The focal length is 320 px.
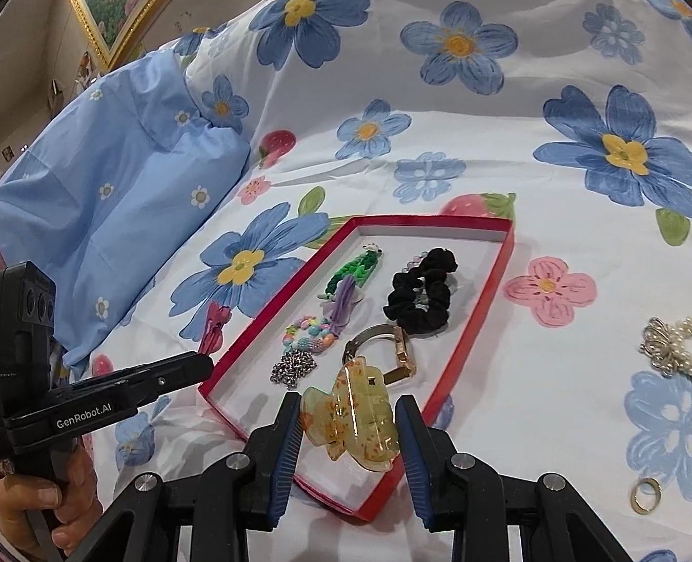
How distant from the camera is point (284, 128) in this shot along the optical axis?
625 millimetres

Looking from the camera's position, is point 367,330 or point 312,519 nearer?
point 312,519

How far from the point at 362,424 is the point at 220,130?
2.553 ft

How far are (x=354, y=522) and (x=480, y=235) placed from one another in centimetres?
28.4

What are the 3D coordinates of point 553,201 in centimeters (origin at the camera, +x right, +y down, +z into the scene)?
(22.9, -9.6, 29.1)

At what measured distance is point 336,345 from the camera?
0.283 meters

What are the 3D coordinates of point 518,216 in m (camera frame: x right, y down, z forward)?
(0.184, -0.074, 0.300)

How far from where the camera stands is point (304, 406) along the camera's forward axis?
0.381 ft

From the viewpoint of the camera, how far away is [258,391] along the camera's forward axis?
0.274 meters

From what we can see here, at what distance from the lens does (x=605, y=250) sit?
221 millimetres

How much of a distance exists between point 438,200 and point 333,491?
35.0 cm

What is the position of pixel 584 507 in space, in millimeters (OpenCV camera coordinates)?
(60, 53, 45)

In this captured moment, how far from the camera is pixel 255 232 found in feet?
1.674

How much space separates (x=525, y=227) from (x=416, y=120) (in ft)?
0.950

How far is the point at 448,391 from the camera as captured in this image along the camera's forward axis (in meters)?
0.195

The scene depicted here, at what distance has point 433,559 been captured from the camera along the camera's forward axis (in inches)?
4.27

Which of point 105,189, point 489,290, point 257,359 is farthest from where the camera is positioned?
point 105,189

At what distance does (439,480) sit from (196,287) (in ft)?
1.602

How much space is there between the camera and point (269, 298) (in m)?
0.371

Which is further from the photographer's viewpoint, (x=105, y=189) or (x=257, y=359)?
(x=105, y=189)

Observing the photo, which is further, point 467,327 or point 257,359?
point 257,359

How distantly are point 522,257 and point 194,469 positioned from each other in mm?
338

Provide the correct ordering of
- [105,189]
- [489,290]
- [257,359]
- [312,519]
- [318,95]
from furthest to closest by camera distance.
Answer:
[105,189]
[318,95]
[257,359]
[489,290]
[312,519]
